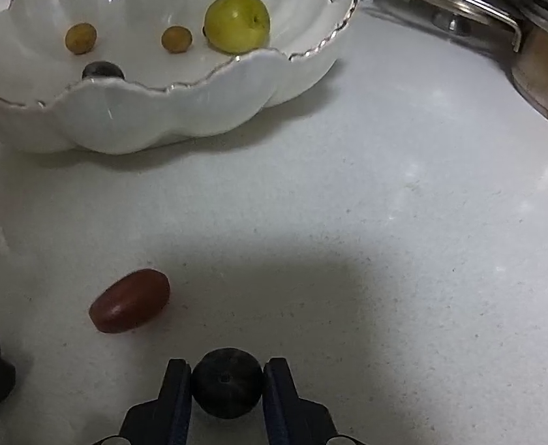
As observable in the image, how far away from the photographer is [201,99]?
0.514ft

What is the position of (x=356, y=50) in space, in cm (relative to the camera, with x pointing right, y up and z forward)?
(7.7, 15.5, 33.5)

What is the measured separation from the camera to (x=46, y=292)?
14.7cm

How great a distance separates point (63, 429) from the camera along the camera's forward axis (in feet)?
0.36

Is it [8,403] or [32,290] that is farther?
[32,290]

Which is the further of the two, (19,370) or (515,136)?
(515,136)

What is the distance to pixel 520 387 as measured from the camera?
0.14 m

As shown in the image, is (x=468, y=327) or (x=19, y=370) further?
(x=468, y=327)

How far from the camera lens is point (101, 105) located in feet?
0.45

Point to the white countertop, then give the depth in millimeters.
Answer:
[448, 205], 203 millimeters

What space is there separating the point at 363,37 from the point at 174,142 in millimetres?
256

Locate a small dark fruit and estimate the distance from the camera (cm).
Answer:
(225, 382), 10.9 cm

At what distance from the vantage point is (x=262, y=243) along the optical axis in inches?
6.86

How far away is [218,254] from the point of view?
16.8cm

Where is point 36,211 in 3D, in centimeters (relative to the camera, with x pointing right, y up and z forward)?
(-11.9, 0.8, 17.8)

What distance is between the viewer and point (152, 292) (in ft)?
0.45

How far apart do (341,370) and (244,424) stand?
0.04 m

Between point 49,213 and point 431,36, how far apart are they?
1.384 feet
